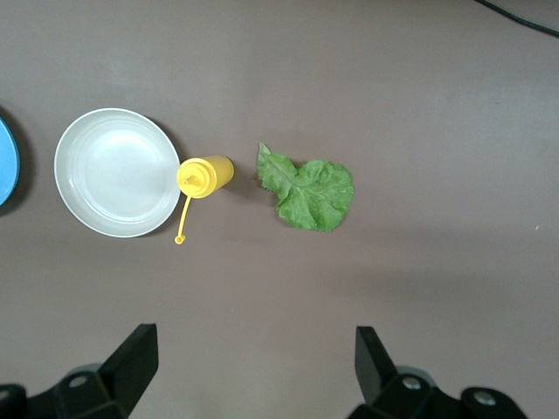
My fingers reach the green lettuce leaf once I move 5.5 cm to the right, 4.2 cm up and 36.7 cm forward.
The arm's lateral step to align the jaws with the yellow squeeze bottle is 7.4 cm to the left.
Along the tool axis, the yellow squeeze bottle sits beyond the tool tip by 23.3 cm.
